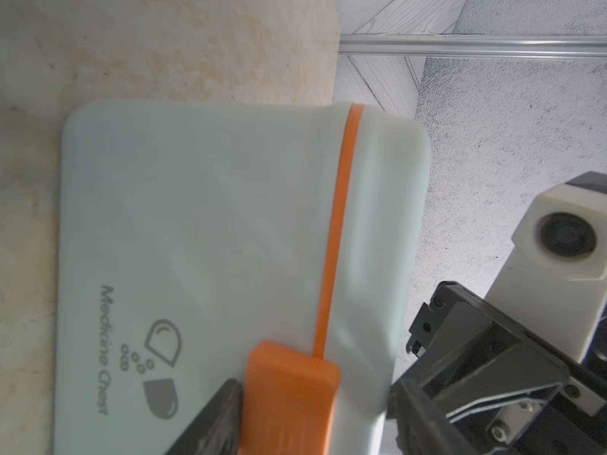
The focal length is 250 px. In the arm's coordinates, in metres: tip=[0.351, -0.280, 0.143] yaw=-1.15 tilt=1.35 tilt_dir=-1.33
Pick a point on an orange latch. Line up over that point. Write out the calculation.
Orange latch: at (291, 397)
Where the gripper would land: (136, 337)
Error right in the picture: about -0.012 m (measured parallel to the ground, though from here the point appears right of the landing spot)
Error up in the picture: about 0.014 m (measured parallel to the ground, though from here the point appears below the landing spot)
Picture right, in the arm's axes = (cos(yaw), sin(yaw)) = (cos(-1.15), sin(-1.15)) = (0.408, -0.913)
Picture up, in the arm's axes = (-sin(yaw), cos(yaw)) = (0.913, 0.408)
Move = error right * picture right + error up * picture up = -0.012 * (0.408, -0.913) + 0.014 * (0.913, 0.408) = (0.008, 0.017) m
Goal = tip + move = (0.351, -0.280) + (0.008, 0.017) = (0.359, -0.263) m
Length of the move = sqrt(0.008^2 + 0.017^2) = 0.019 m
Lined up to begin with (within 0.02 m)? 0.019 < 0.02, so yes
